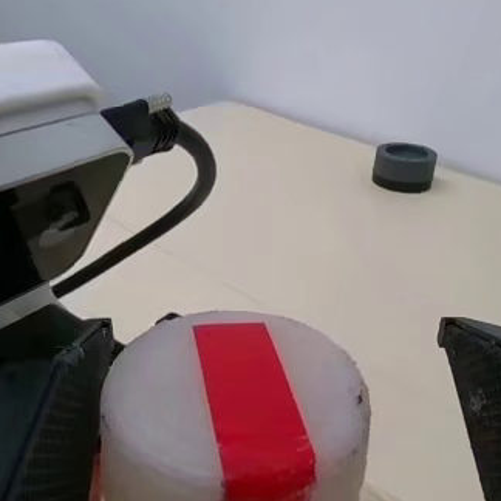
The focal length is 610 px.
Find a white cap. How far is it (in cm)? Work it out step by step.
Pixel: (238, 412)
Endpoints: (102, 450), (365, 450)
Apparent size = 365 - 102 = 263 px
Physical size ≈ 3.8 cm
Distance from the camera = focal length * physical size / apparent size = 610 * 3.8 / 263 = 8.8 cm
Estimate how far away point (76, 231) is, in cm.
13.5
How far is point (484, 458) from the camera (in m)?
0.09
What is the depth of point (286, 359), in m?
0.09
